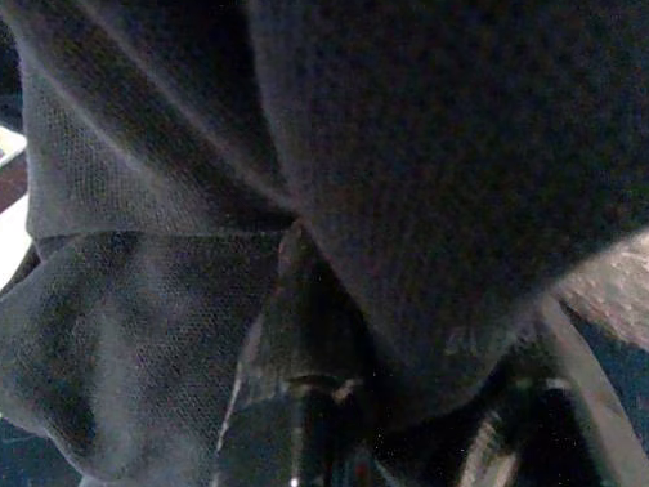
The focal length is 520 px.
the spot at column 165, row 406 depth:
4.2 inches
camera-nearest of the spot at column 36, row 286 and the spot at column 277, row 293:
the spot at column 277, row 293
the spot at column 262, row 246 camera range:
3.8 inches
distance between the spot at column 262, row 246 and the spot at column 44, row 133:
2.0 inches
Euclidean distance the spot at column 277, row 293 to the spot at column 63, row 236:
2.8 inches
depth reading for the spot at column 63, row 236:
4.5 inches
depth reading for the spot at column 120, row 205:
4.0 inches
